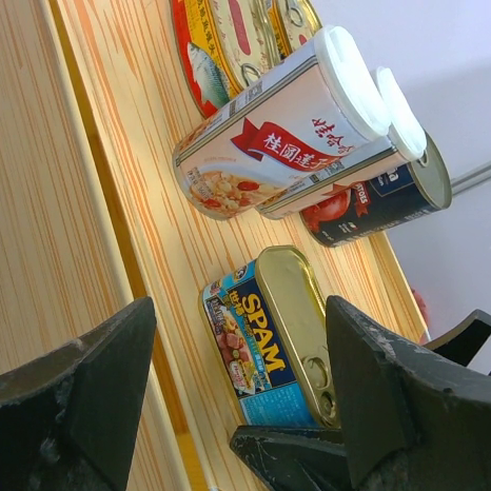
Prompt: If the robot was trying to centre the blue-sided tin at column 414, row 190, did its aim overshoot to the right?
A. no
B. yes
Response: A

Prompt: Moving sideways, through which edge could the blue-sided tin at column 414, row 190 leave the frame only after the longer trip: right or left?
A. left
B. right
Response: A

